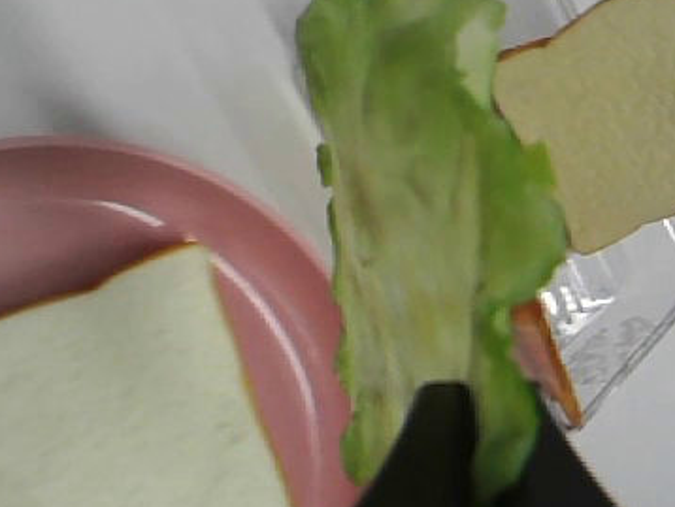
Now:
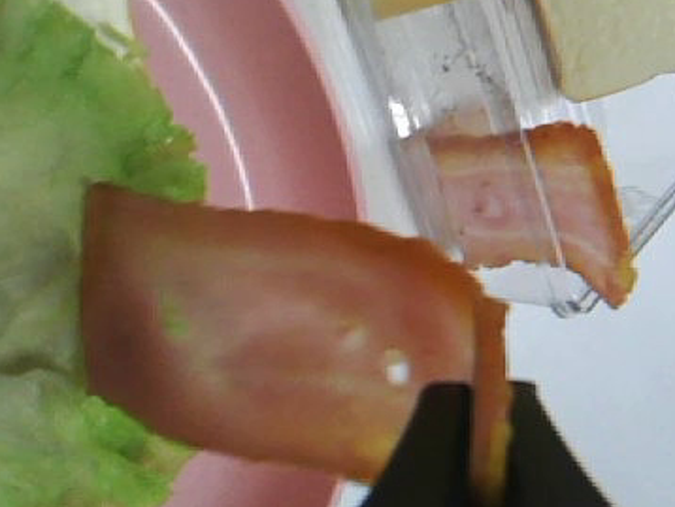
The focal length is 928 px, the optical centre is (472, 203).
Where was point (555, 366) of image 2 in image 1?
[604, 472]
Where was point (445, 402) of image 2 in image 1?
on the gripper
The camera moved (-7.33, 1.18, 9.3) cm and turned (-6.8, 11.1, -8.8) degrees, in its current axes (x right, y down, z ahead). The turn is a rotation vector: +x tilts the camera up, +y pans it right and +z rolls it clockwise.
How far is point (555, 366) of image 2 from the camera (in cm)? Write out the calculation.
Same point in image 1: (604, 472)
Lens distortion: small
Corrected for the turn = (604, 472) rotated by (6.8, -11.1, 8.8) degrees = (390, 358)
Shift in x = 390 - 555 = -165 px
Pixels from centre = 390 - 472 = -82 px
Depth = (focal length * move right - pixels from centre * move ahead) / shift = (928 * (-7.33) - (-82) * 9.3) / (-165) = (-6802.24 - (-762.6)) / (-165) = -6039.64 / (-165) = 36.6 cm
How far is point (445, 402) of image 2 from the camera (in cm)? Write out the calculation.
Same point in image 1: it moves with the camera, so can't triangulate
Depth by eye ~ 11.0 cm
